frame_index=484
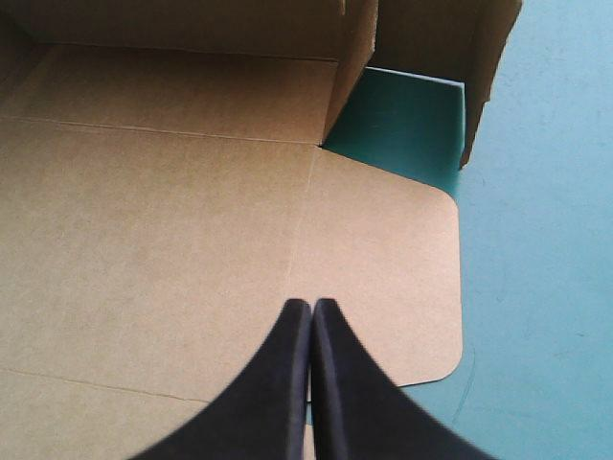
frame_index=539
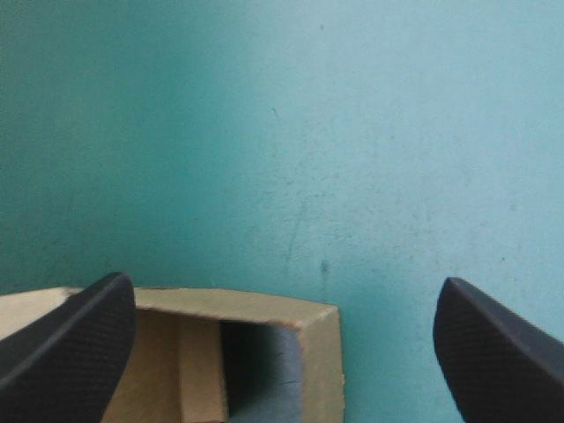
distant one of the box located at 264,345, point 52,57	point 52,57
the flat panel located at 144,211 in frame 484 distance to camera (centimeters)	30.7
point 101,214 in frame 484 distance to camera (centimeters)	30.7
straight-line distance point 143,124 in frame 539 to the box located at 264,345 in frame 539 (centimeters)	22.8
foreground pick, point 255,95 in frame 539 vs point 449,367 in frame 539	point 449,367 in frame 539
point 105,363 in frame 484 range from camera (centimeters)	25.0
